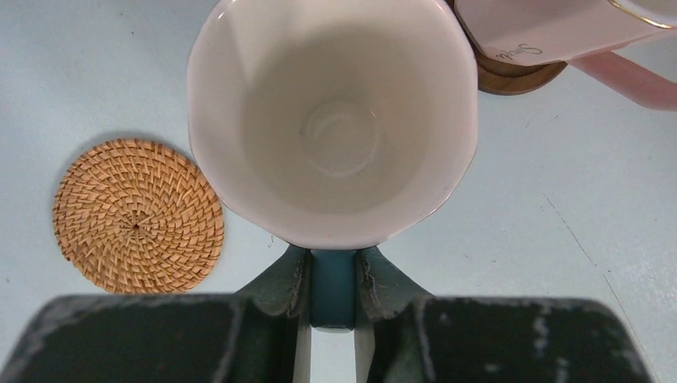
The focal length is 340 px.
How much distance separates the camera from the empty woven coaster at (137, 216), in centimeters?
22

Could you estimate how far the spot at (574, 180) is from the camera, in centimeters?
23

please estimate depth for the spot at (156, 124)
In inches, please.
8

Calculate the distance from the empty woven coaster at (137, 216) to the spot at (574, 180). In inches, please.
11

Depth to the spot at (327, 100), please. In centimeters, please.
13

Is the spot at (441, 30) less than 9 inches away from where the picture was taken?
yes

